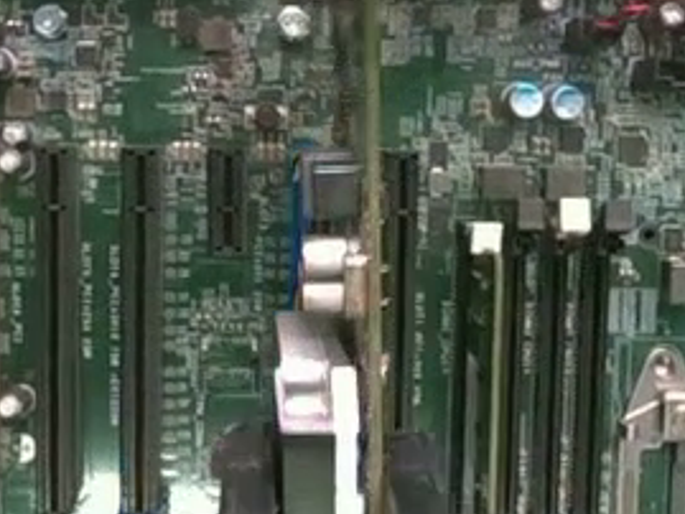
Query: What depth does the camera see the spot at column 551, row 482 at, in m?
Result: approx. 0.255 m
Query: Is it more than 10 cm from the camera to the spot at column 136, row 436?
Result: yep
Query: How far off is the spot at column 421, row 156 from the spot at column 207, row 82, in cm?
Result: approx. 5.5 cm
